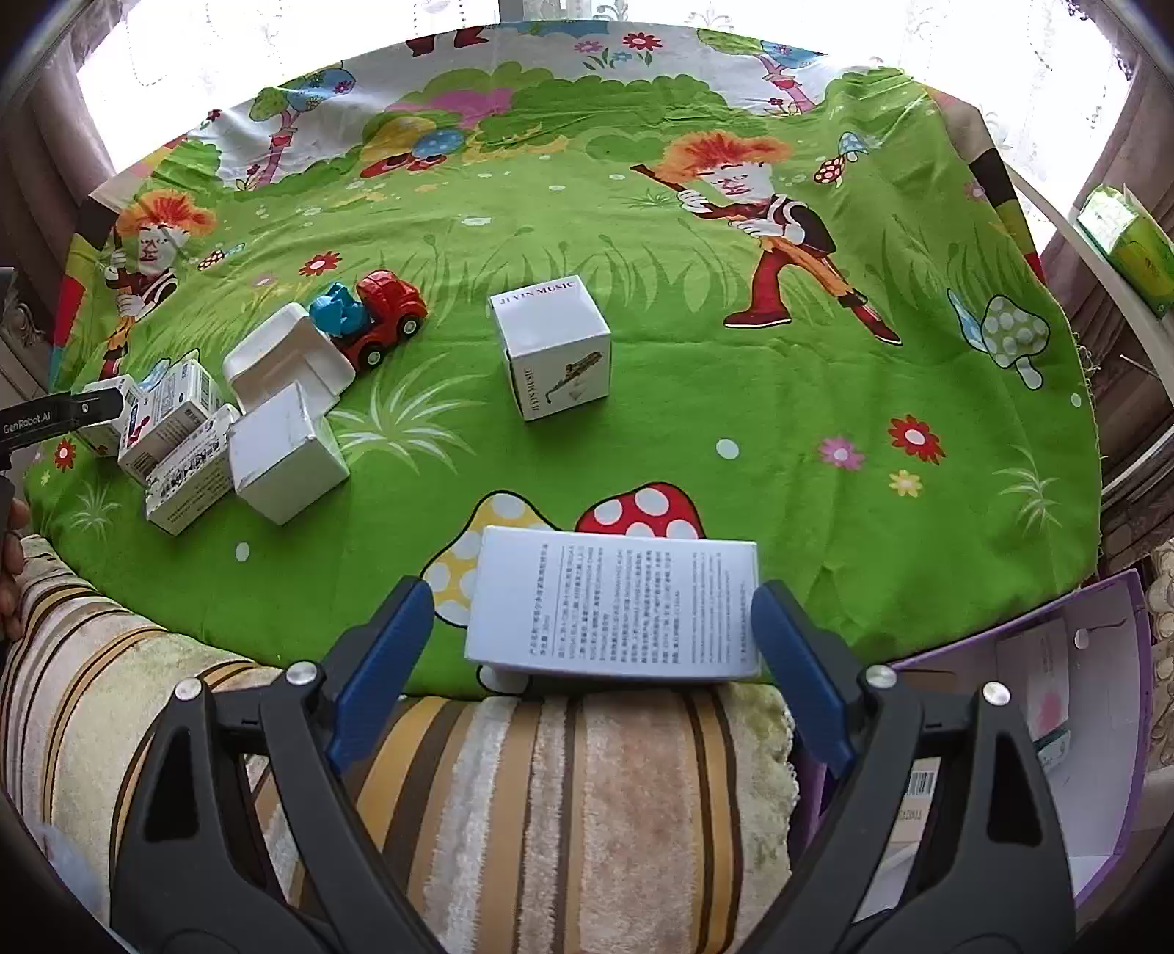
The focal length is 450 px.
Prompt: is a 9.5cm opening between the fingers too small for the white cube box @ (551, 346)? Return a boolean.
Response: false

Prompt: In the wrist camera's frame, what's the left/right, up/down and forward/back translation from the red toy truck @ (382, 316) to the white cube box @ (551, 346)?
Response: right by 9.3cm, down by 3.1cm, back by 4.4cm

